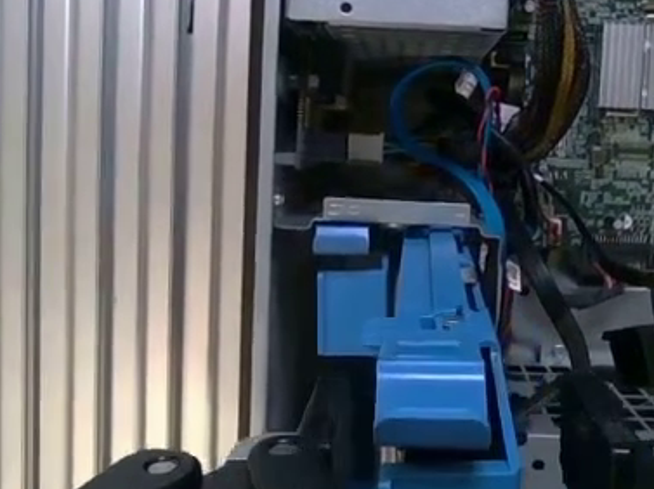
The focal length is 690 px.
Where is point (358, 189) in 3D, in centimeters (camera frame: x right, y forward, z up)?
(1.0, 22.7, 1.8)

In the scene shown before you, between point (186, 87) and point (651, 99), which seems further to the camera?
point (186, 87)

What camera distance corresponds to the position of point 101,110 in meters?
0.38

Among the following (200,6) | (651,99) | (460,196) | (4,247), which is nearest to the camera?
(460,196)

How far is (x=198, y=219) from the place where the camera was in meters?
0.38

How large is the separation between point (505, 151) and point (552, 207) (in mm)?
87

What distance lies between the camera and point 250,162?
0.20 meters

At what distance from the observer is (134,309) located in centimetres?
38.9

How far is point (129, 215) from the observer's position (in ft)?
1.25

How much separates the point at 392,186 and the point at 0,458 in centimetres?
30.0

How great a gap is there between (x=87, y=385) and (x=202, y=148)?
145 millimetres

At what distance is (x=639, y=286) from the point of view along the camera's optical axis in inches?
12.80

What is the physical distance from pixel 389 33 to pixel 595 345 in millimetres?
226

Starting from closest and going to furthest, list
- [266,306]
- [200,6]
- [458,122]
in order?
[266,306] < [458,122] < [200,6]

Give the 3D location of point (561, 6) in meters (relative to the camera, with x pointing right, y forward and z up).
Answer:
(0.087, 0.242, 0.089)

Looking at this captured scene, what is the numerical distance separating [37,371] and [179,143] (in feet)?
0.49

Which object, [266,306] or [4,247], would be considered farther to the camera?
[4,247]

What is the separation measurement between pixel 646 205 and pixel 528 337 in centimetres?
9.0

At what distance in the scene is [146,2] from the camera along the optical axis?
0.36m

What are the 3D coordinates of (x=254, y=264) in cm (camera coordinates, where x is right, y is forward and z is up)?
(-2.0, 20.1, -0.5)

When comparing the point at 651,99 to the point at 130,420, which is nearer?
the point at 651,99

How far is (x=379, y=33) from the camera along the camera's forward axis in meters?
0.20

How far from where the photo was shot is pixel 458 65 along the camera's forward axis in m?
0.25
